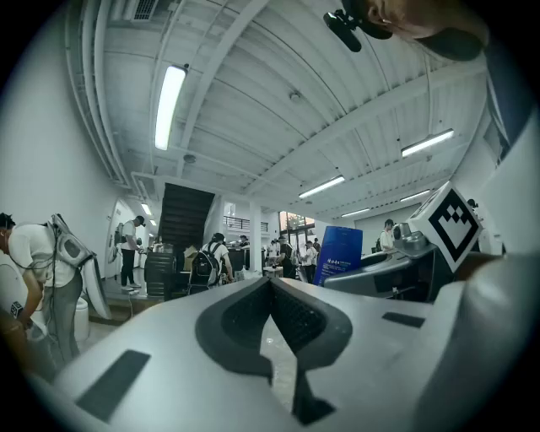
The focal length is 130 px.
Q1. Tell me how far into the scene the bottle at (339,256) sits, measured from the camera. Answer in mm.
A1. Seen from the camera, the bottle at (339,256) lies at a depth of 157 millimetres.

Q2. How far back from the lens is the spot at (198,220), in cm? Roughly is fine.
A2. The spot at (198,220) lies at roughly 373 centimetres from the camera.

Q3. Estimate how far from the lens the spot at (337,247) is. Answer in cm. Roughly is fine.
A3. The estimated depth of the spot at (337,247) from the camera is 16 centimetres.

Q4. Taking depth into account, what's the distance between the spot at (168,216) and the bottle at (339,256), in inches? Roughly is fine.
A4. Measured point to point, the spot at (168,216) and the bottle at (339,256) are 165 inches apart.

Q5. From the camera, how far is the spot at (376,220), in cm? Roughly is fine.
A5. Relative to the camera, the spot at (376,220) sits at a depth of 420 centimetres.

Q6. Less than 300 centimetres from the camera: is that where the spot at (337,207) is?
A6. No.

